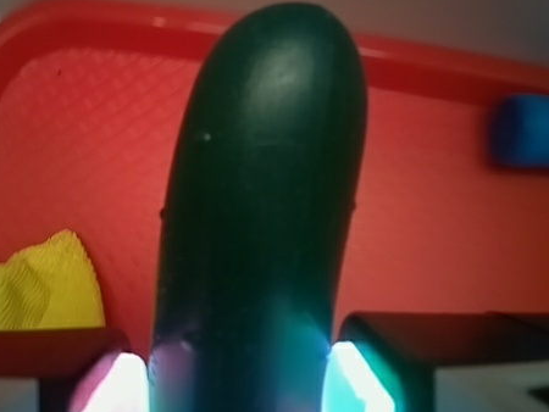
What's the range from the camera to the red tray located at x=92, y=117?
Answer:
20.2 cm
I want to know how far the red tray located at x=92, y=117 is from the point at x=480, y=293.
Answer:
22.4 cm
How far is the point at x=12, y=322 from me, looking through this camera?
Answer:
16.1 cm
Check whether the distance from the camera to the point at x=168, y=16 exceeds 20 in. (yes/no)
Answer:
no
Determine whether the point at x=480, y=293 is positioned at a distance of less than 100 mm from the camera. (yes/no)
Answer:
no
